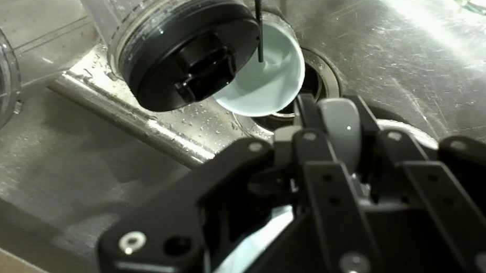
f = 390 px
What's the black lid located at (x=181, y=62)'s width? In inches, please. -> 3.5 inches
